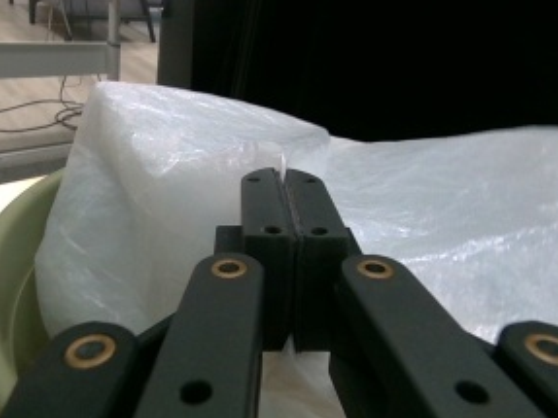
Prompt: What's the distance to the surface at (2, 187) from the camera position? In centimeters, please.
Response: 49.9cm, roughly.

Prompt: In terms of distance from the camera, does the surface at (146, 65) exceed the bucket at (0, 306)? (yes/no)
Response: Yes.

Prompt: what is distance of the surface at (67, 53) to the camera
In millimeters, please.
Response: 1779mm or so.

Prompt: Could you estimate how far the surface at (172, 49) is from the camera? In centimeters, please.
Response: 196.2cm or so.

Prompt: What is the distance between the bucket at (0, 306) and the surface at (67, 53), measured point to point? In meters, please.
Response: They're about 1.959m apart.

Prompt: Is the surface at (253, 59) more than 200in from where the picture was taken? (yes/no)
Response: No.

